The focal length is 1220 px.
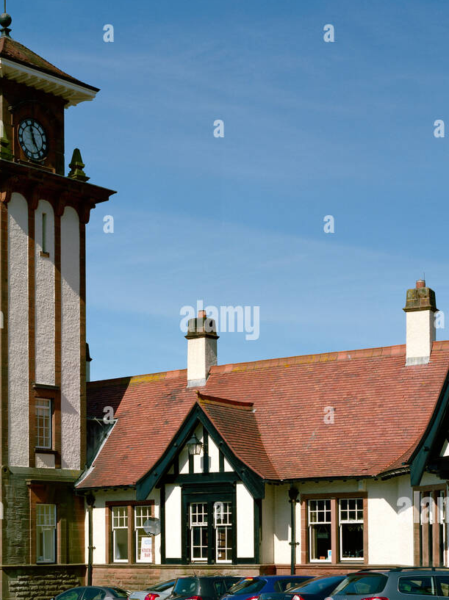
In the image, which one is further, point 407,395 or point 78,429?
point 78,429

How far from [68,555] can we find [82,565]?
2.05 feet

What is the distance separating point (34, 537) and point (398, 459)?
1383 cm

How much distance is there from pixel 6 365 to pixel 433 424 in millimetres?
16745

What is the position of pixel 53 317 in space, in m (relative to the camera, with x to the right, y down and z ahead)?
(-5.96, 0.62, 42.59)

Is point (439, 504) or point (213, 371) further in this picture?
point (213, 371)

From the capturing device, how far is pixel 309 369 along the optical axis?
40.7 metres

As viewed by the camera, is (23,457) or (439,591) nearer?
(439,591)

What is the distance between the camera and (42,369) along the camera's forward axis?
42.1 m

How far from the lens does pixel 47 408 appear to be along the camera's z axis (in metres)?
42.3

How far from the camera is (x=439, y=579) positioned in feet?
66.9

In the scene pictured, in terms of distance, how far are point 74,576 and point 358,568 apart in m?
12.5

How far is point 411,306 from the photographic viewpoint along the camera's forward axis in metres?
37.2

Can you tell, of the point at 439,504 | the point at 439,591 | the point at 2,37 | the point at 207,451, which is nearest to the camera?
the point at 439,591

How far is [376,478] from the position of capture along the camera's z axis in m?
33.7

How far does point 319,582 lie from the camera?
927 inches

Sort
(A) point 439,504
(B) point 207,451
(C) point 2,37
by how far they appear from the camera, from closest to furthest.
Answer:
1. (A) point 439,504
2. (B) point 207,451
3. (C) point 2,37

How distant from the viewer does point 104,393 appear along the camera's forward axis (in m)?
46.8

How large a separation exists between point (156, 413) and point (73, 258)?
6.26 m

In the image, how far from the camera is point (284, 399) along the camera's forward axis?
40.0 meters

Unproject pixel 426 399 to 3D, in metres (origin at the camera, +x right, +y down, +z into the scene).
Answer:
(5.91, 2.90, 35.68)

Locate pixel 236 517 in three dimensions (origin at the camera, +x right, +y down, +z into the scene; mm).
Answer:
(357, 6594, 36837)

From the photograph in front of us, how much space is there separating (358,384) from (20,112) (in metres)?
15.2
